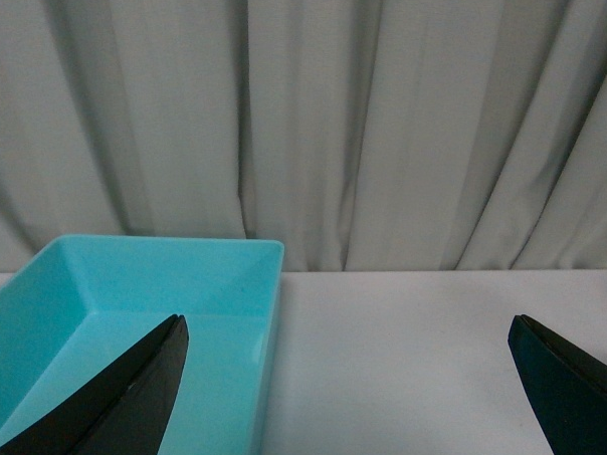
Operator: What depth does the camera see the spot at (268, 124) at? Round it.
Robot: It's 0.41 m away.
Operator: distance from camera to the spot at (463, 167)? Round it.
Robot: It's 0.45 m away.
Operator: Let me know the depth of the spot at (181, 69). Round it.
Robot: 0.38 m, roughly.
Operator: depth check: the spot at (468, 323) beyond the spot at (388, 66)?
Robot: Yes
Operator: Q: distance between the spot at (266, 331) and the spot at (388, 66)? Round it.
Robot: Estimated: 0.27 m.
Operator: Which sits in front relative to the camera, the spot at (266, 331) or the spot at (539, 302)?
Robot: The spot at (266, 331) sits closer.
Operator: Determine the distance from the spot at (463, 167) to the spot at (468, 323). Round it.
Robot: Somewhere around 0.18 m.
